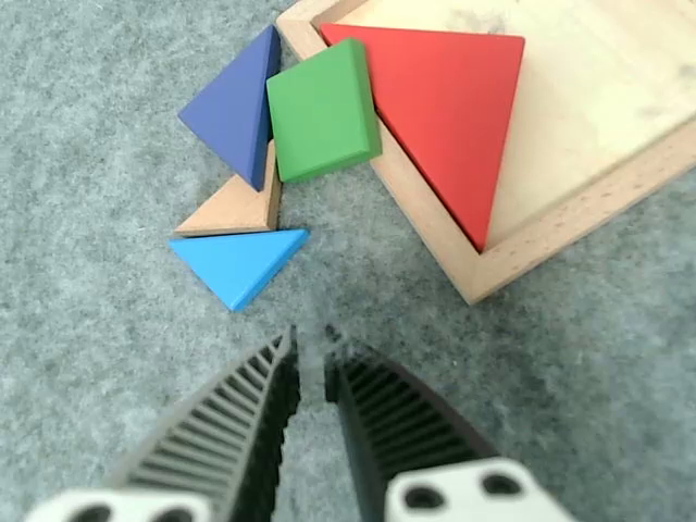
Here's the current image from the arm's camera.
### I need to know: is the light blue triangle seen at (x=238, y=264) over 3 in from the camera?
yes

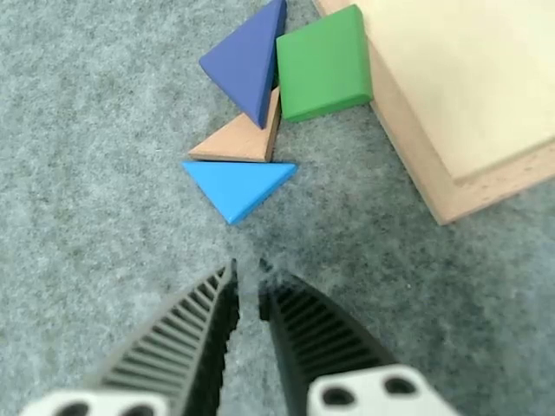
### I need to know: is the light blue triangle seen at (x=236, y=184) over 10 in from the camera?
no

